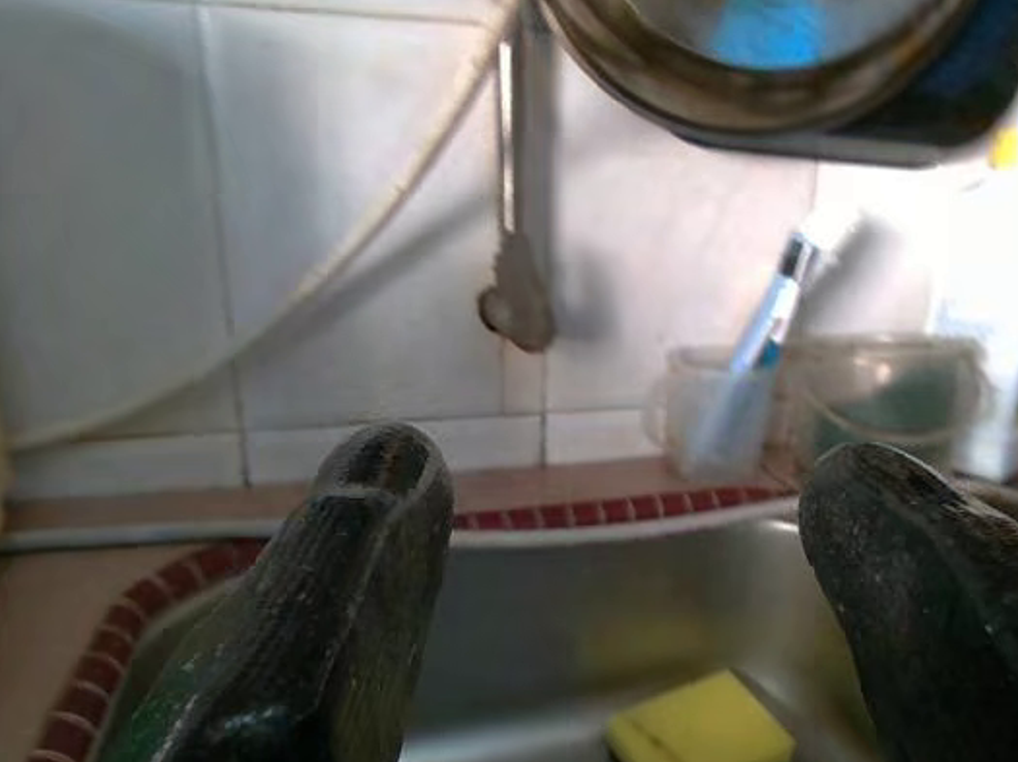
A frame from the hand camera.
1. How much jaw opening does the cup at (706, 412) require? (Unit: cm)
8.2
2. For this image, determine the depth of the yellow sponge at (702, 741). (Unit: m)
0.461
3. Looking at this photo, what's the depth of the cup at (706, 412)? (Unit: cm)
48.6
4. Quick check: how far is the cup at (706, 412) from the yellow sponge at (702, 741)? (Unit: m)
0.198
